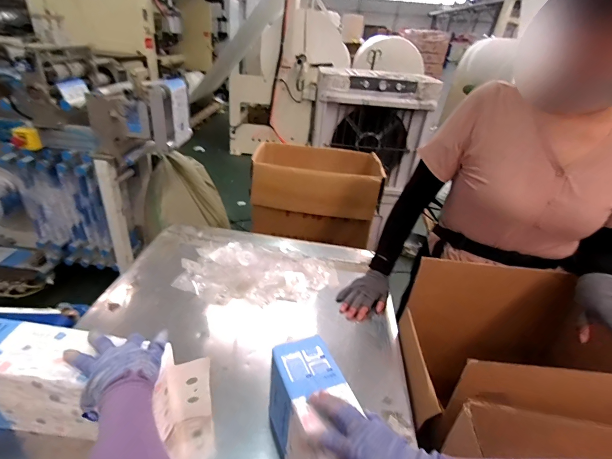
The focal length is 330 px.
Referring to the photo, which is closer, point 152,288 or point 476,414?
point 476,414

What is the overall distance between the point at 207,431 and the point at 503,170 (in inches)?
30.99

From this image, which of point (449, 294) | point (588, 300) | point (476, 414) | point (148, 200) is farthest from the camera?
point (148, 200)

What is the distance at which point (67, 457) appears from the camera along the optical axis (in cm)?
52.9

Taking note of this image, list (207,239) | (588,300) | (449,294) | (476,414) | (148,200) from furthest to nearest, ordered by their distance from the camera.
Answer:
(148,200), (207,239), (449,294), (588,300), (476,414)

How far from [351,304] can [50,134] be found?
1.287 metres

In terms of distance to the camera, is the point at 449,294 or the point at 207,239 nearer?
the point at 449,294

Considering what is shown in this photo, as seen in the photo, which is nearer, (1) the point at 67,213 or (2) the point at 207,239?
(2) the point at 207,239

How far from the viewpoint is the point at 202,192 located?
1.818 metres

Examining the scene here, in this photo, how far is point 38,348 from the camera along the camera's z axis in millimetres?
468

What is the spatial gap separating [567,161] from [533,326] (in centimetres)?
37.6

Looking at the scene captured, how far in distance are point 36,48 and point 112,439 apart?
1.367 m

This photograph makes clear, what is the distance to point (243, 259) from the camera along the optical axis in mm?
897

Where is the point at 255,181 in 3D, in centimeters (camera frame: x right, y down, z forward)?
(-21.1, -19.4, 135.2)

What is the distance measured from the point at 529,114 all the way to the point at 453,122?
14.0 centimetres

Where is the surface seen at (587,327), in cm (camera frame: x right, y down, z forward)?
(49.5, 17.4, 61.3)

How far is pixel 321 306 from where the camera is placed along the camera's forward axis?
2.797 ft

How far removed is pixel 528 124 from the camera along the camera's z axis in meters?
0.713

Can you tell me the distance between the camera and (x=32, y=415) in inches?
18.79

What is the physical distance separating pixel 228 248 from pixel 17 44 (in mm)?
993

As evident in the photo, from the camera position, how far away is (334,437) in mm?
398

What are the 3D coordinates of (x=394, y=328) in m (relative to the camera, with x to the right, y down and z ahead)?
(0.216, 0.245, 0.833)

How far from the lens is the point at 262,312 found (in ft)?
2.651
